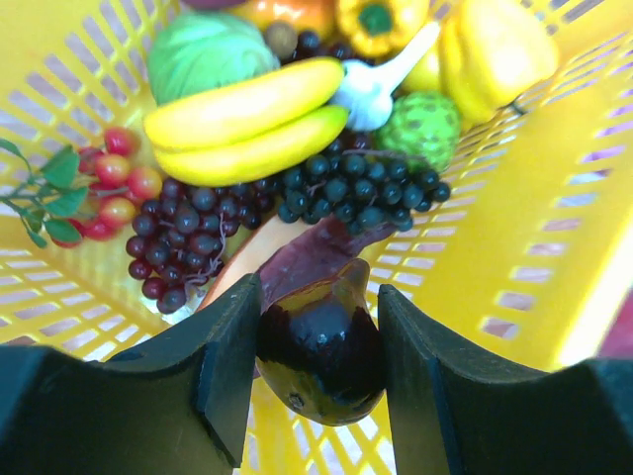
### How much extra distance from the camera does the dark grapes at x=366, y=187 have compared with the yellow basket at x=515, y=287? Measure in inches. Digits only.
4.1

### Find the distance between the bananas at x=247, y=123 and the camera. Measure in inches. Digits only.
10.1

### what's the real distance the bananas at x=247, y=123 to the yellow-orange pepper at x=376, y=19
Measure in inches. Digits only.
5.7

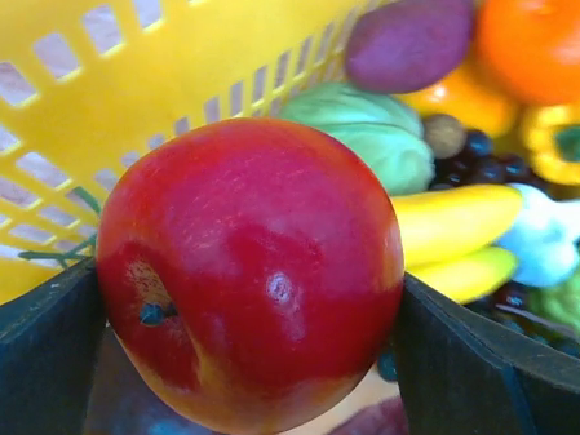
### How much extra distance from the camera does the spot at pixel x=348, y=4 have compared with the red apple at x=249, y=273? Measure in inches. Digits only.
5.9

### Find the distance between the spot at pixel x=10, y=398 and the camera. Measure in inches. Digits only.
3.4

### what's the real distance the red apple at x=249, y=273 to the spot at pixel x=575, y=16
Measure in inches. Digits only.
9.2

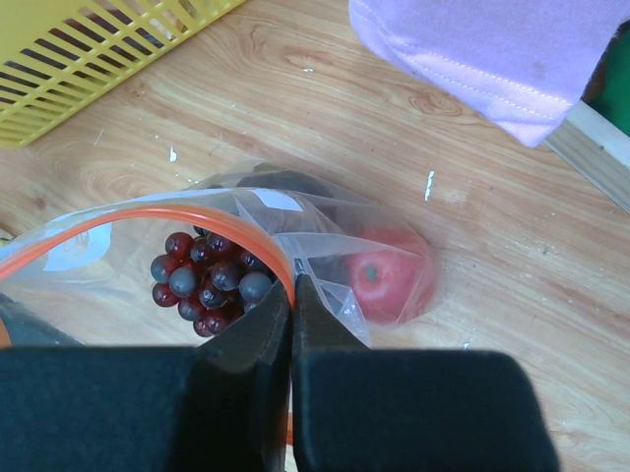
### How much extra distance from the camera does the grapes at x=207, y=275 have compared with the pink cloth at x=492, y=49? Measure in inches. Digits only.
5.2

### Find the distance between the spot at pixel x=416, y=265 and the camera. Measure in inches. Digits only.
12.3

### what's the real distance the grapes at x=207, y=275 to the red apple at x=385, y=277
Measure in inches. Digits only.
5.3

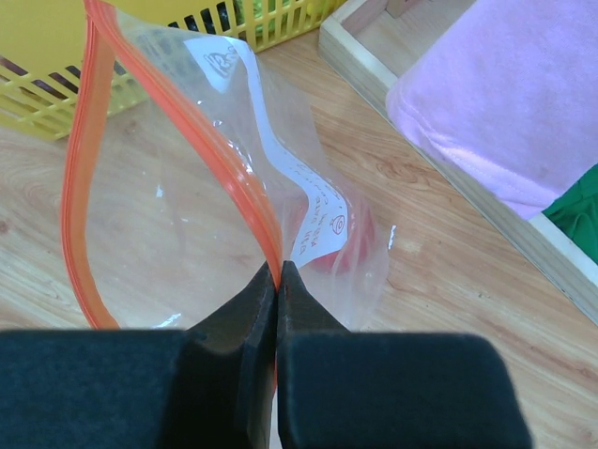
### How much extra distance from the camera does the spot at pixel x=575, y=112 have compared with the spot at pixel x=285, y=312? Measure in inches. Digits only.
1.8

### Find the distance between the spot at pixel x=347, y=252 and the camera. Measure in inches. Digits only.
14.7

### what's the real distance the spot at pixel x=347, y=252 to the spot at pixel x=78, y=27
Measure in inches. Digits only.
11.6

